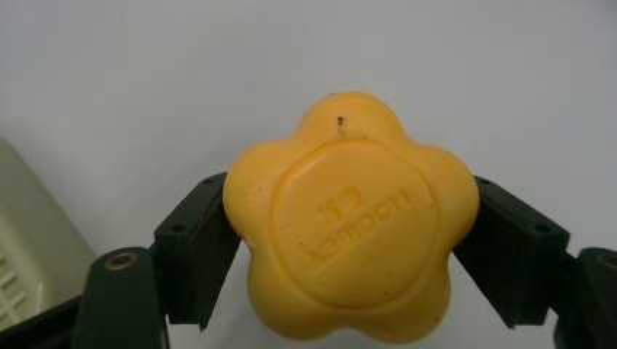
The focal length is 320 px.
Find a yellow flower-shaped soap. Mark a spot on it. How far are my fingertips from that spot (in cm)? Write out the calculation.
Where the fingertips would meet: at (335, 195), depth ≈ 11.4 cm
Yellow flower-shaped soap: at (349, 199), depth ≈ 6.6 cm
Forward = object depth - fingertip depth = 6.6 - 11.4 = -4.8 cm
Right of the fingertips ≈ -0.1 cm
Down from the fingertips ≈ -0.2 cm
Total distance = √(forward² + right² + down²) = √((-4.8)² + (-0.1)² + (-0.2)²) = 4.8 cm
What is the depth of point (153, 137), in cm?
15.6
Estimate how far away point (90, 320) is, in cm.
5.0
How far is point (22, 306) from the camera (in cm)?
11.6
